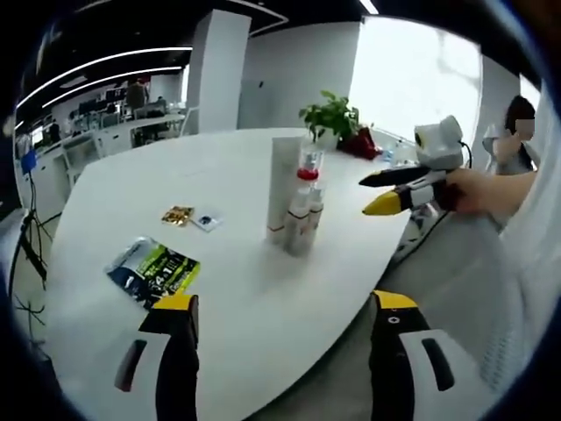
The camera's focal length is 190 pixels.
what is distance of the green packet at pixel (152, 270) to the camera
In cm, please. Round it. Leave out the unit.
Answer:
23
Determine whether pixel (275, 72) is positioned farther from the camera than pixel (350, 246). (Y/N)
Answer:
Y.
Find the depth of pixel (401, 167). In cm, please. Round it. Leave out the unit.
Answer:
27
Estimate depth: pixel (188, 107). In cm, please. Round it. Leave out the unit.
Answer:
242
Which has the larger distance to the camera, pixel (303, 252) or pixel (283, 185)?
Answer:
pixel (303, 252)
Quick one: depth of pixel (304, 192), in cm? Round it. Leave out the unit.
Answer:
27
